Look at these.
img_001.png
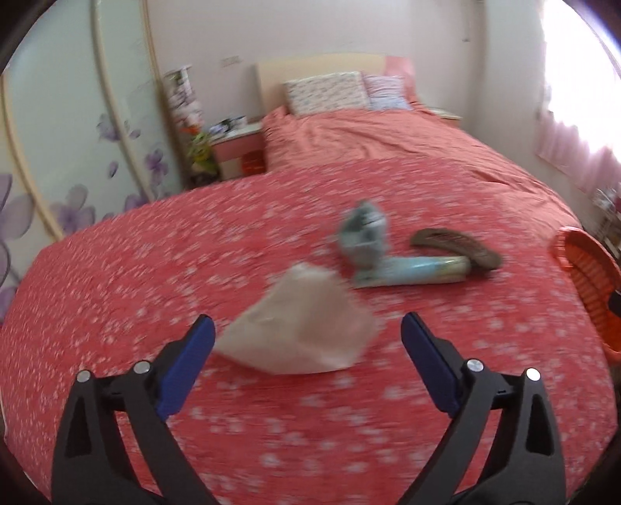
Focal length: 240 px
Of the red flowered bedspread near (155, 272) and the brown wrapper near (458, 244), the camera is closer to the brown wrapper.
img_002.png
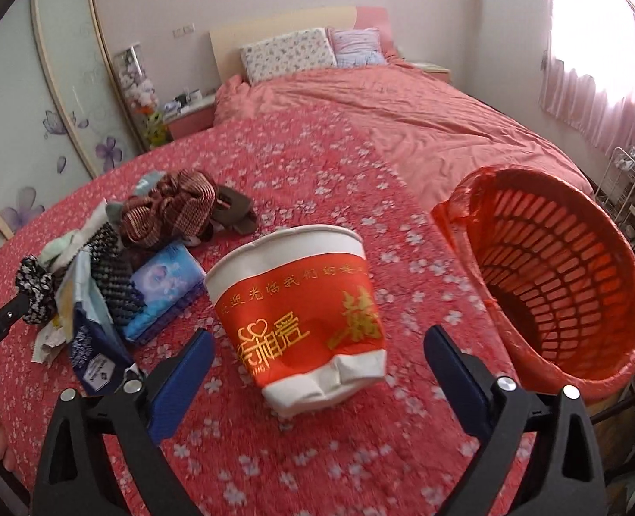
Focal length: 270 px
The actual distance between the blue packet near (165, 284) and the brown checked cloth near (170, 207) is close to 5.4 centimetres.
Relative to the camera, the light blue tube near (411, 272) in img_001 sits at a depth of 19.6 centimetres.
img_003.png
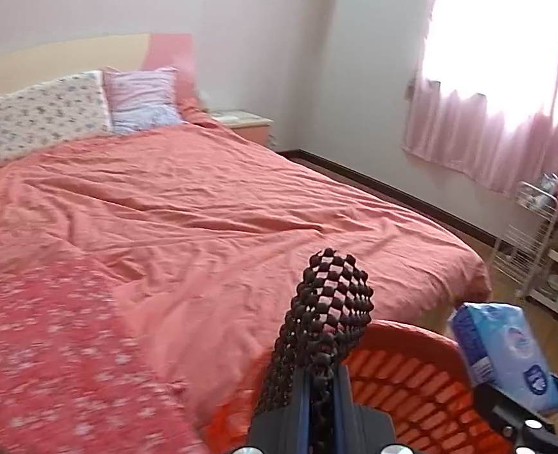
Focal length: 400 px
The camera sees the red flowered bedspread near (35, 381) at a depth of 27.5 centimetres.
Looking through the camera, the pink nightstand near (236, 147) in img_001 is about 167.9 centimetres away.
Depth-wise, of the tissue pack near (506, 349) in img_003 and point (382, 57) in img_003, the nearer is the tissue pack near (506, 349) in img_003.
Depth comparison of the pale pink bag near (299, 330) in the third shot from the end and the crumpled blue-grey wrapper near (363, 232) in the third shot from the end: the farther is the crumpled blue-grey wrapper.
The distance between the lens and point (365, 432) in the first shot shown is 12.1 centimetres.
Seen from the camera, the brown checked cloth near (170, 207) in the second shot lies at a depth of 16.4 centimetres.
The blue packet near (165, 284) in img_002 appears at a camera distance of 15.4 centimetres.
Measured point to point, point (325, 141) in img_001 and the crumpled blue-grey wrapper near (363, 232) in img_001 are 114.0 centimetres apart.
